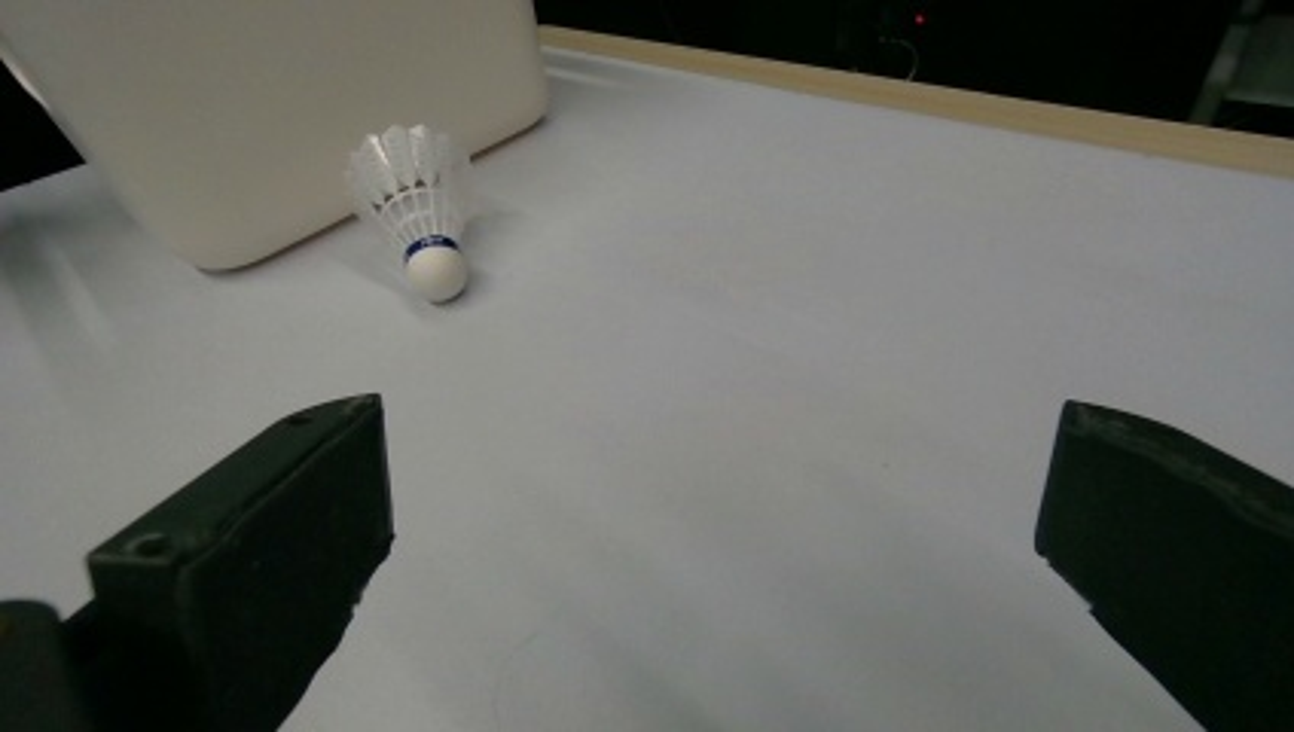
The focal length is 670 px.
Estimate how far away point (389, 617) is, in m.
0.185
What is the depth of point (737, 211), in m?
0.327
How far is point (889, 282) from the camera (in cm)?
26.9
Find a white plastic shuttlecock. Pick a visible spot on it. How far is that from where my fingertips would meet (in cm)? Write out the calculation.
Where the fingertips would meet: pixel (698, 404), depth ~ 11.2 cm
White plastic shuttlecock: pixel (410, 169), depth ~ 30.2 cm
Ahead = object depth - fingertip depth = 30.2 - 11.2 = 19.0 cm
Right of the fingertips ~ -11.6 cm
Down from the fingertips ~ -9.6 cm
Distance = sqrt(ahead**2 + right**2 + down**2) = sqrt(19.0**2 + (-11.6)**2 + (-9.6)**2) = 24.2 cm
